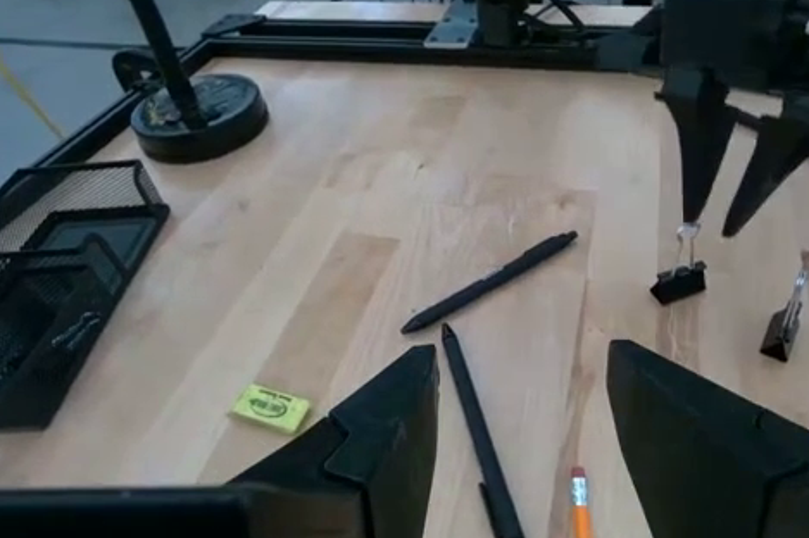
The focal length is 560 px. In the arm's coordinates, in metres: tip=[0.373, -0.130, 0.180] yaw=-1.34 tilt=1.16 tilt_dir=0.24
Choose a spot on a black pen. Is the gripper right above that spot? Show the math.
Black pen: at (552, 245)
Going straight down, the gripper lands: below the image
Offset right in the image ~ 0.044 m
Offset up in the image ~ 0.228 m
Image right, in the arm's axes = (cos(yaw), sin(yaw)) = (cos(-1.34), sin(-1.34)) = (0.229, -0.973)
Image up, in the arm's axes = (-sin(yaw), cos(yaw)) = (0.973, 0.229)
Move = offset right * image right + offset up * image up = 0.044 * (0.229, -0.973) + 0.228 * (0.973, 0.229) = (0.232, 0.009) m
Goal = tip + move = (0.373, -0.130) + (0.232, 0.009) = (0.605, -0.121) m
Length of the move = sqrt(0.232**2 + 0.009**2) = 0.232 m
Lined up (within 0.02 m)? 0.232 >= 0.02, so no
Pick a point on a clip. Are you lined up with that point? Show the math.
Clip: at (682, 283)
Going straight down, the gripper lands: below the image
Offset right in the image ~ 0.121 m
Offset up in the image ~ 0.181 m
Image right, in the arm's axes = (cos(yaw), sin(yaw)) = (cos(-1.34), sin(-1.34)) = (0.229, -0.973)
Image up, in the arm's axes = (-sin(yaw), cos(yaw)) = (0.973, 0.229)
Move = offset right * image right + offset up * image up = 0.121 * (0.229, -0.973) + 0.181 * (0.973, 0.229) = (0.204, -0.076) m
Goal = tip + move = (0.373, -0.130) + (0.204, -0.076) = (0.577, -0.206) m
Length of the move = sqrt(0.204**2 + (-0.076)**2) = 0.218 m
Lined up (within 0.02 m)? 0.218 >= 0.02, so no
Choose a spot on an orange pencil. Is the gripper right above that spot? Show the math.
Orange pencil: at (578, 488)
Going straight down, the gripper lands: below the image
Offset right in the image ~ 0.039 m
Offset up in the image ~ 0.055 m
Image right, in the arm's axes = (cos(yaw), sin(yaw)) = (cos(-1.34), sin(-1.34)) = (0.229, -0.973)
Image up, in the arm's axes = (-sin(yaw), cos(yaw)) = (0.973, 0.229)
Move = offset right * image right + offset up * image up = 0.039 * (0.229, -0.973) + 0.055 * (0.973, 0.229) = (0.062, -0.025) m
Goal = tip + move = (0.373, -0.130) + (0.062, -0.025) = (0.435, -0.155) m
Length of the move = sqrt(0.062**2 + (-0.025)**2) = 0.067 m
Lined up (within 0.02 m)? 0.067 >= 0.02, so no
